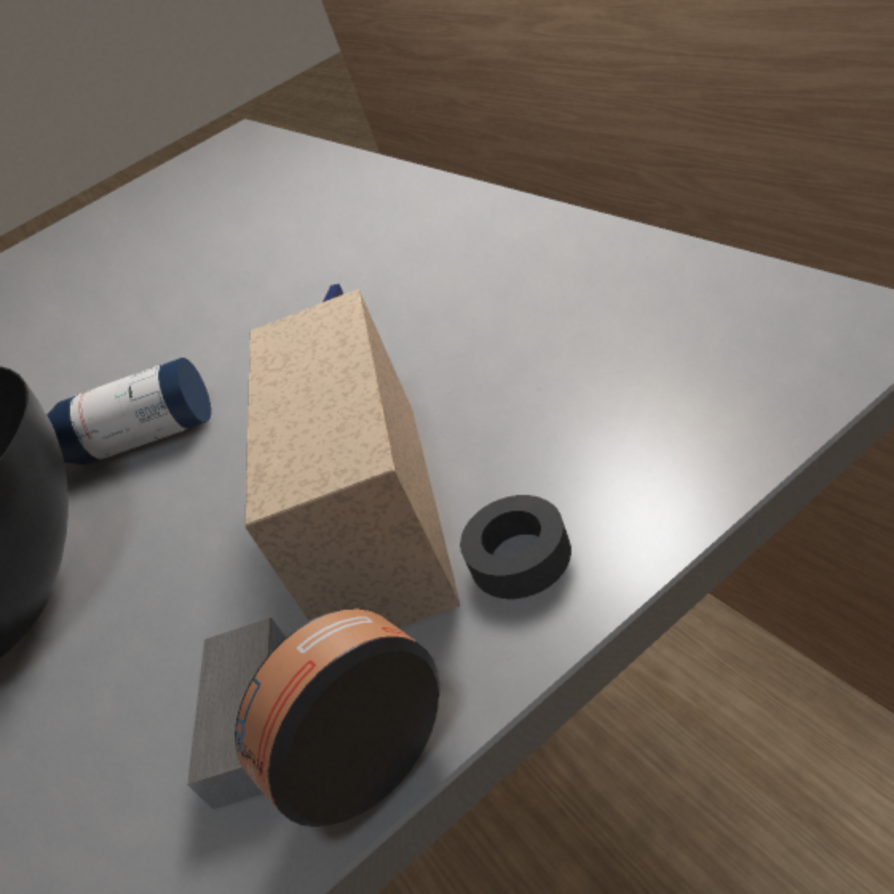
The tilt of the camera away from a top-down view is 52°.
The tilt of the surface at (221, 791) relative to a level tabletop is 90°.
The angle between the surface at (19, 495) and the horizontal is 80°.
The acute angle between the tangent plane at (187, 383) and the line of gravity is 0°.
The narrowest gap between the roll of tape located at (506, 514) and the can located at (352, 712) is 60 mm.
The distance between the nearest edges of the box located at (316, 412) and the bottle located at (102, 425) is 105 mm.
